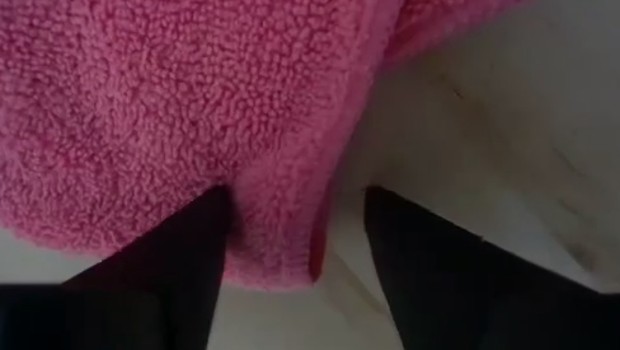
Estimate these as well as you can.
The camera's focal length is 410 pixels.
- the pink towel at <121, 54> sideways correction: left by 1.8 inches
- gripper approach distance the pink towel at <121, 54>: 0.2 inches
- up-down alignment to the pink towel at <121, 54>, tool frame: up by 1.6 inches
